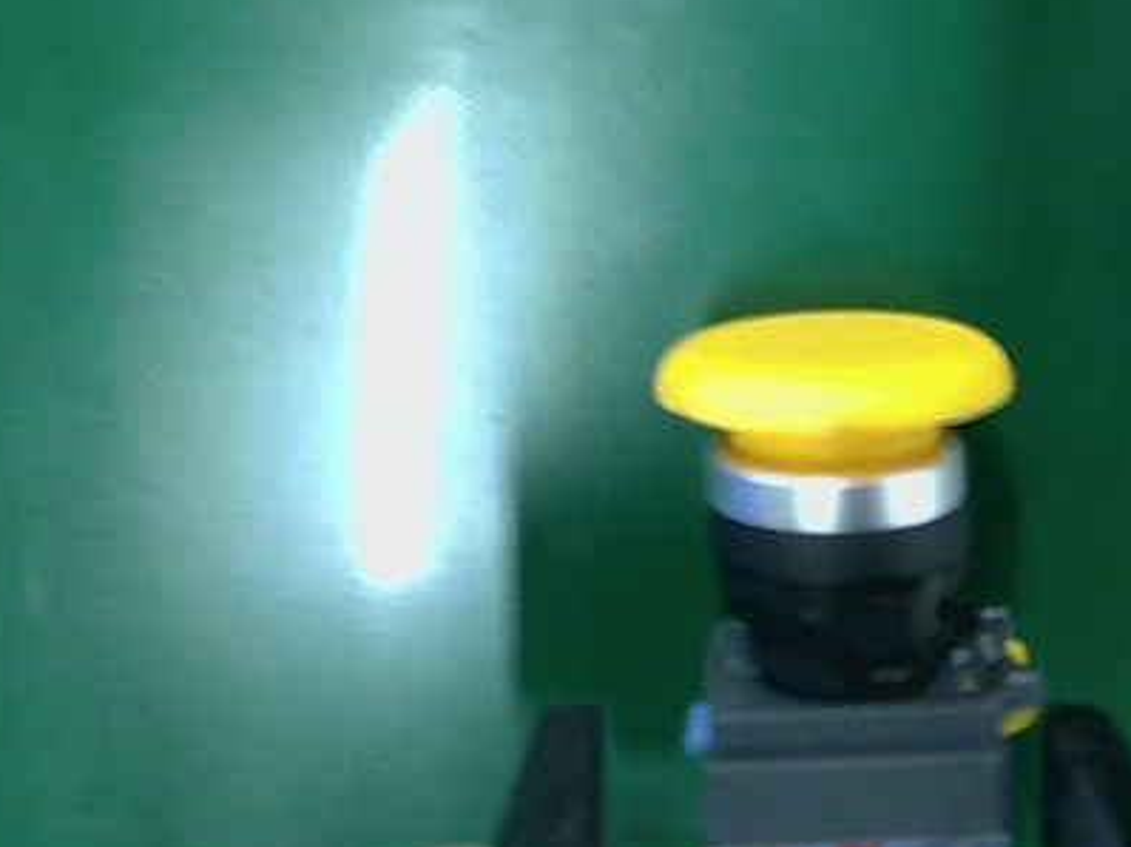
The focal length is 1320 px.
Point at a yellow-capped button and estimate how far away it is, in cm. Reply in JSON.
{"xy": [834, 393], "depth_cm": 14.7}
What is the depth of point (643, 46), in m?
0.16
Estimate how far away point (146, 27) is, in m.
0.16
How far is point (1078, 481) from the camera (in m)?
0.17
